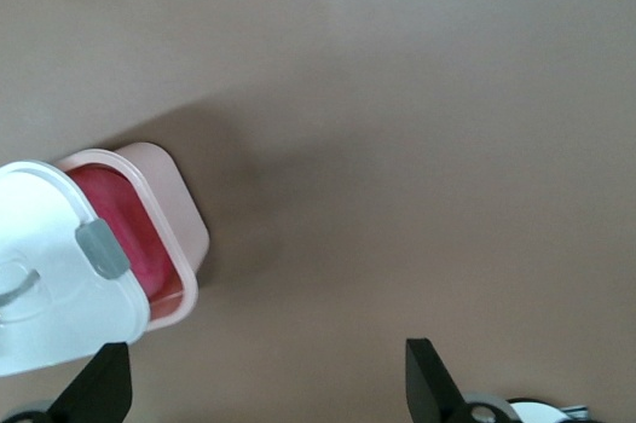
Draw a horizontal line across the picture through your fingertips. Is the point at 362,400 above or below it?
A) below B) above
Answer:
A
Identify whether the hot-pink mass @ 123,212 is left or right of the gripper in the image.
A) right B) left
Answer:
B
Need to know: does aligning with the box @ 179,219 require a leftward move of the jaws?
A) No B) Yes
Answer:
B
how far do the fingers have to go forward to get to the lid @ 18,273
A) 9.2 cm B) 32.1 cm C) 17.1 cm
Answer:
B
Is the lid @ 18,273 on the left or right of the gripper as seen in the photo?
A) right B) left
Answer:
B
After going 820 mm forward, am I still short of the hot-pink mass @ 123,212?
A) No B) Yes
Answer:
A
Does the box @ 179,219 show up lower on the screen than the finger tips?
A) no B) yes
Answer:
A
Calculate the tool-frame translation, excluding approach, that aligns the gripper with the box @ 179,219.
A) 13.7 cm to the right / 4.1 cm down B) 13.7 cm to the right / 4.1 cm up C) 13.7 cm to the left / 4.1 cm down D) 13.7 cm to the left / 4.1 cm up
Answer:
C
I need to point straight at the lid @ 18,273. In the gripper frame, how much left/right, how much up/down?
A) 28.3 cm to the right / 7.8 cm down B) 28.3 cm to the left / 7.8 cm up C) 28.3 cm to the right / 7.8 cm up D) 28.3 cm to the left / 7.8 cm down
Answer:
D
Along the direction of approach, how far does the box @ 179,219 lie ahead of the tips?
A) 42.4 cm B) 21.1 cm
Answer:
A
